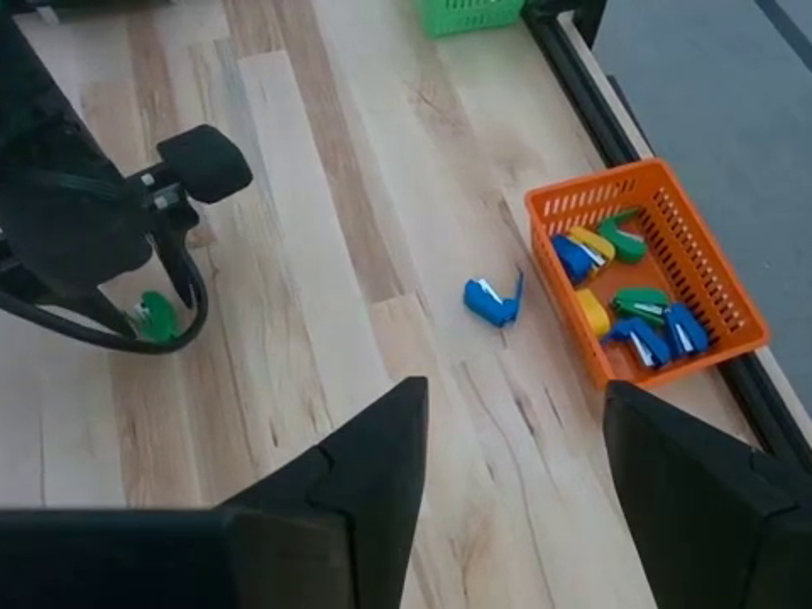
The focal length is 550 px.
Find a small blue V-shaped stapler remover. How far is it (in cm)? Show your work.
Position in the image: (496, 307)
Edge pixels: (468, 306), (520, 298)
Apparent size = √((520 − 468)² + (306 − 298)²) = 53 px
Physical size ≈ 3.7 cm
Depth = focal length × physical size / apparent size = 550 × 3.7 / 53 = 38.4 cm
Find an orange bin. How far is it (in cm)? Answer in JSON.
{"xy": [685, 268], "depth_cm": 39.9}
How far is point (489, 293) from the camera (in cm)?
39.3
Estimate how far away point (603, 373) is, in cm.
33.8
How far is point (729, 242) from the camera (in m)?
1.473
